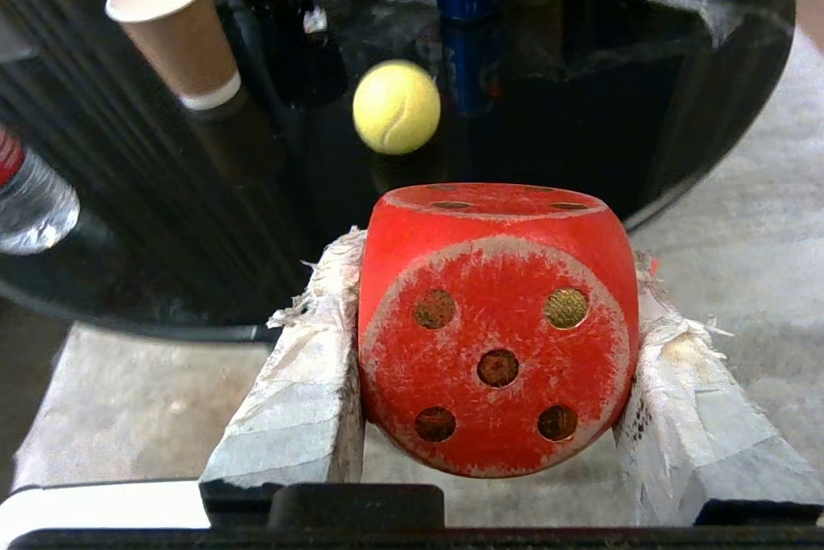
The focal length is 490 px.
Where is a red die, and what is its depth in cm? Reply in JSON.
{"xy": [497, 328], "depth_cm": 9.1}
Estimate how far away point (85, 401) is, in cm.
78.5
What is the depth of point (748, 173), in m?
0.889
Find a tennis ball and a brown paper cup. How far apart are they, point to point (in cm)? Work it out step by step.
Tennis ball: at (395, 98), depth ≈ 34.6 cm
Brown paper cup: at (174, 29), depth ≈ 39.0 cm
Offset in the image plane ≈ 19.5 cm
Depth offset = 39.0 - 34.6 = 4.4 cm
Total distance = sqrt(offset in the image plane^2 + depth offset^2) = sqrt(19.5^2 + 4.4^2) = 20.0 cm
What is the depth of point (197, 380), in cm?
78.7
